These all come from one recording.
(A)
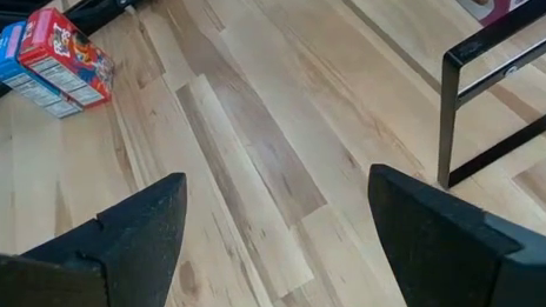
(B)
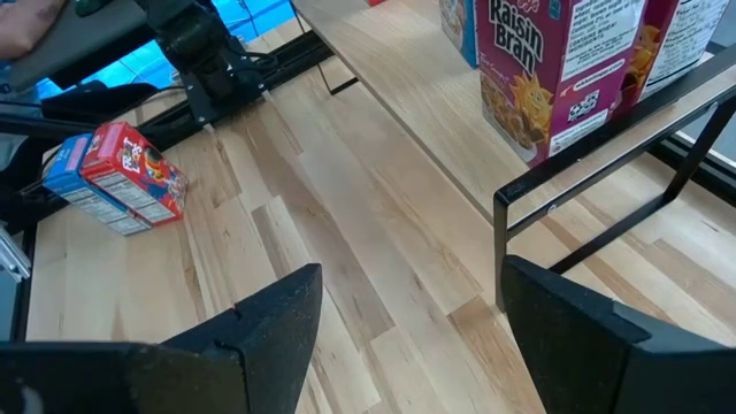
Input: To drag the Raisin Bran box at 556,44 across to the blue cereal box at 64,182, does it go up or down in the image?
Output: down
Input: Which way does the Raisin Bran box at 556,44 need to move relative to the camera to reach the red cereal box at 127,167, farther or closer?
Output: farther
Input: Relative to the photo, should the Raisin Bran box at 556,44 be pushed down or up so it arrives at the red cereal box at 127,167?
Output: down
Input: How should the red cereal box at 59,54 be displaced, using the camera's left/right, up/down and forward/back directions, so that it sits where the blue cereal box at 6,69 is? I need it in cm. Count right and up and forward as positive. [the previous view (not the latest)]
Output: (-6.5, -1.9, -0.2)
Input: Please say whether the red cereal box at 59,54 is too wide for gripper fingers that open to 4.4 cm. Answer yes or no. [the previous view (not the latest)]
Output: Yes.
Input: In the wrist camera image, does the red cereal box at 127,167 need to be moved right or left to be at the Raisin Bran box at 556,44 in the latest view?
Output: right
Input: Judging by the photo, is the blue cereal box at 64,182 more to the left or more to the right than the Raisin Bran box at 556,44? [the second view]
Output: left
